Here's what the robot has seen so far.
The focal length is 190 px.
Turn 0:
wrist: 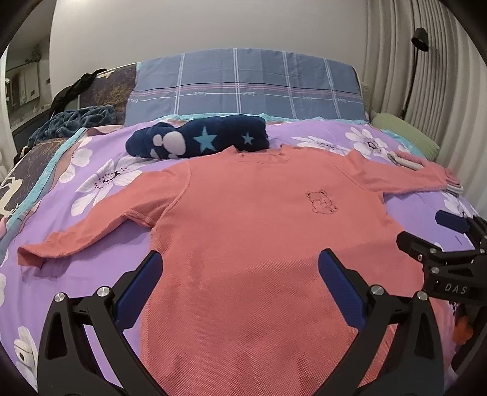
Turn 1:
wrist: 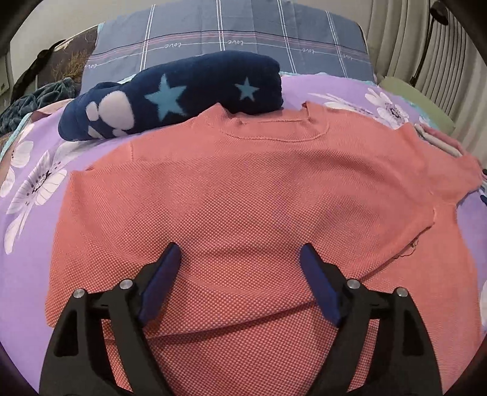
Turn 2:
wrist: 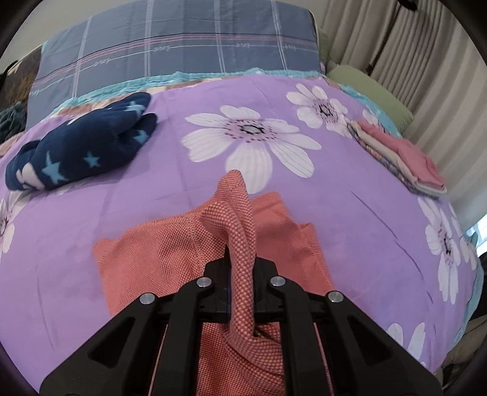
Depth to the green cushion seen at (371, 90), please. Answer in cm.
65.2
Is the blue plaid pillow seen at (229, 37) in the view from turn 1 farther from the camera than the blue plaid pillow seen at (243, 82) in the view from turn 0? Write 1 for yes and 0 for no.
0
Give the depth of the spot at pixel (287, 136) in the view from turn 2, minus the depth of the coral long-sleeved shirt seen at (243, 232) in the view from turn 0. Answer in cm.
7.7
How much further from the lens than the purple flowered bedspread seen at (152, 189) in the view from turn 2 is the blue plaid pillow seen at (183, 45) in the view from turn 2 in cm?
33.6
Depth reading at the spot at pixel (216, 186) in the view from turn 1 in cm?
12.7
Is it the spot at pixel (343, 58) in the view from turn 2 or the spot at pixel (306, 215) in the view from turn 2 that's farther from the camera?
spot at pixel (343, 58) in the view from turn 2
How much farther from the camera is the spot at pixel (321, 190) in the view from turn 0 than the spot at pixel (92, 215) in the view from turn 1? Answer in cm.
19.9
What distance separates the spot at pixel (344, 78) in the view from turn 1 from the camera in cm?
47.5
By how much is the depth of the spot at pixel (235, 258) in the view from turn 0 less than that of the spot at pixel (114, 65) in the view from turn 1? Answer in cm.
25.2
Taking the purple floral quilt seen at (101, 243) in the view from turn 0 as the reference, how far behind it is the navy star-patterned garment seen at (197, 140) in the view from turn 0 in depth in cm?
19.3
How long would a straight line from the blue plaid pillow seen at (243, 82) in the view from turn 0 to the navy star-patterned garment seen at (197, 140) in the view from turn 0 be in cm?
68.3
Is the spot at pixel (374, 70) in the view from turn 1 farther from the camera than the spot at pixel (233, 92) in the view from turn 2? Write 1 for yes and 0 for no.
1
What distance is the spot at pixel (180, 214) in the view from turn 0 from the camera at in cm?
24.7
